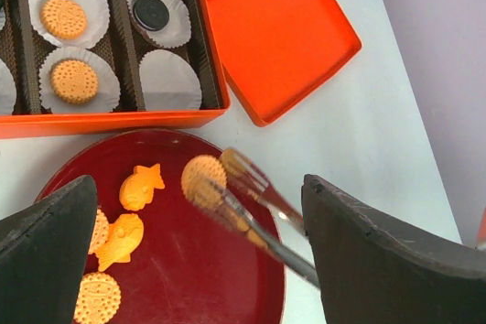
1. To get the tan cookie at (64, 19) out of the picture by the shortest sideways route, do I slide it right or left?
Left.
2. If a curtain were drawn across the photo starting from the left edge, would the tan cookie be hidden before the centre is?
Yes.
